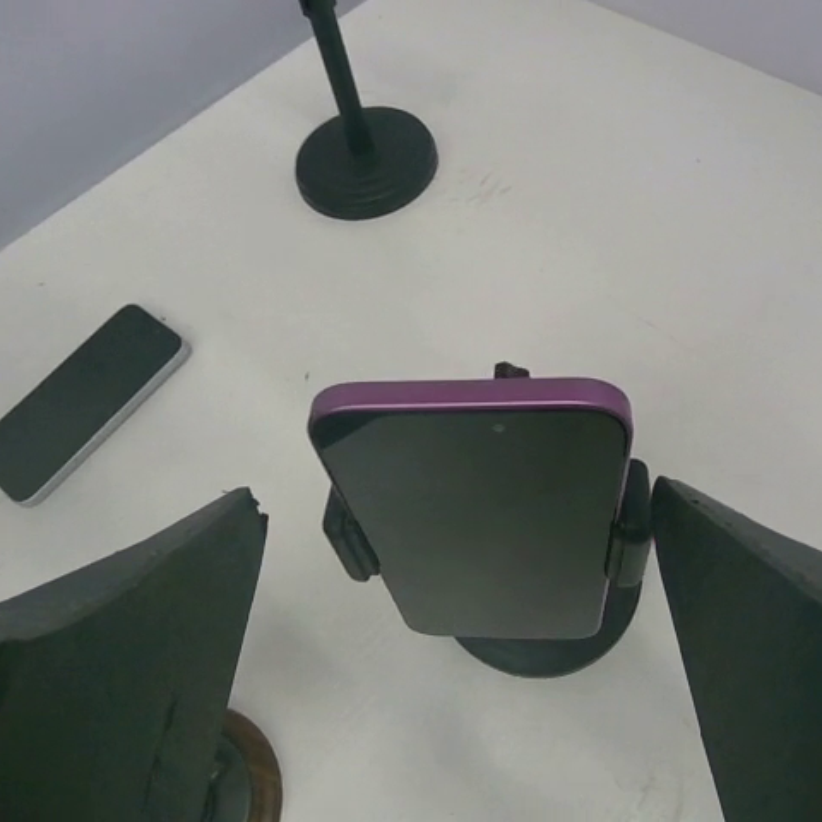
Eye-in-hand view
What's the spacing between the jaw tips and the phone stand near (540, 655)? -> 0.211 metres.
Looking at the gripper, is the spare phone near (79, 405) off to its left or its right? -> Left.
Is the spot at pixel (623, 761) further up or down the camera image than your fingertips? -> Down.
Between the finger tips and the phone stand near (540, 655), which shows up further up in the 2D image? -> The finger tips.
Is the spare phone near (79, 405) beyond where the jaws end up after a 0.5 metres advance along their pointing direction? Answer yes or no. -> No.
